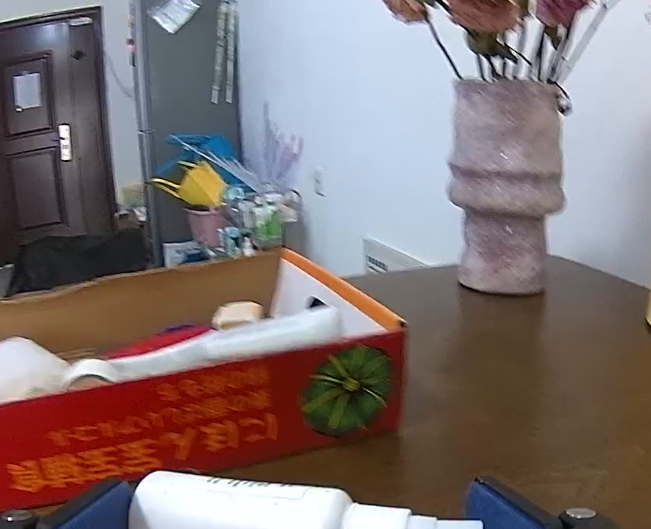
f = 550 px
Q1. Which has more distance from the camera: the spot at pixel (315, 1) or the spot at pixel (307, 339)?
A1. The spot at pixel (315, 1)

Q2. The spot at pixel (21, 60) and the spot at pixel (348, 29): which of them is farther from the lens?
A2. The spot at pixel (21, 60)

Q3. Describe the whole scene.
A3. A red cardboard box holding assorted items sits on a dark brown table beside a textured pinkish vase of flowers. In the foreground, a white bottle lies between the gripper's dark blue fingers. Behind the table are white walls, a tall grey appliance or cabinet, a cluster of household items and a dark brown door.

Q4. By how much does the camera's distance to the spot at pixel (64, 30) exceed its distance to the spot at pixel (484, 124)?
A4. Around 335.9 cm

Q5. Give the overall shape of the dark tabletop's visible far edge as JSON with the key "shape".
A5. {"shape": "curved"}

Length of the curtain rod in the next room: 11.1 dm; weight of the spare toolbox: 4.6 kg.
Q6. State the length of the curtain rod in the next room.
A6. 11.1 dm

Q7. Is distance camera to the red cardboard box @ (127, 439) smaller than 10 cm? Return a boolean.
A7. False

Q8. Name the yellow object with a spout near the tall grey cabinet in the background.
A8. A watering can

